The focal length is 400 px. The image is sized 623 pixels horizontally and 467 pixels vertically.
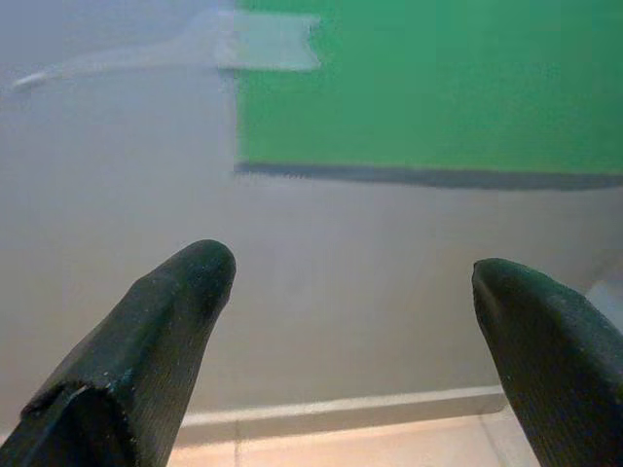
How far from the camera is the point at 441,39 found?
32.4 centimetres

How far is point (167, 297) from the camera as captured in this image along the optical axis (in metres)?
0.07

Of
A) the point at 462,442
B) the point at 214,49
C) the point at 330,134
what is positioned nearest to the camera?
the point at 214,49

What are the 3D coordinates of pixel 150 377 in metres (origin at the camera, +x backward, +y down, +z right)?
(-0.063, 0.023, -0.026)

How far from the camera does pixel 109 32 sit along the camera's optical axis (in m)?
0.29

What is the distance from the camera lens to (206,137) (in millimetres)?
357

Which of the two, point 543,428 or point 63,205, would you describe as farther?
point 63,205

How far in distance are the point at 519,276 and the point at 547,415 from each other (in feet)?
0.09

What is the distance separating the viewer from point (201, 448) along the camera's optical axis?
29.51 inches

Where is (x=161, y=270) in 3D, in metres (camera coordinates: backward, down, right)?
(-0.083, 0.008, -0.032)

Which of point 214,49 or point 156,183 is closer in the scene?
point 214,49

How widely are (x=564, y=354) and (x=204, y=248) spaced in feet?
0.25

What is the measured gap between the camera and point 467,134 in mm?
395

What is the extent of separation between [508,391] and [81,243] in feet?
1.47

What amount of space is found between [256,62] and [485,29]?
190 millimetres

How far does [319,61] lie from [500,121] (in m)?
0.19

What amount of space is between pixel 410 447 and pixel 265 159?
67.3 centimetres

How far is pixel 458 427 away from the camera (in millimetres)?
802

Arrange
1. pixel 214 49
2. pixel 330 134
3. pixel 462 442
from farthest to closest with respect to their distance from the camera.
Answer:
pixel 462 442 → pixel 330 134 → pixel 214 49

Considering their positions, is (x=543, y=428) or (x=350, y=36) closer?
(x=543, y=428)

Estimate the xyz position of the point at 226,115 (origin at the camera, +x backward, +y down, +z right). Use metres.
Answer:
(-0.344, -0.102, -0.077)

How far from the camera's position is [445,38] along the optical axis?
1.064ft

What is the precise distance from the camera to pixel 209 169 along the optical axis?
0.38 m
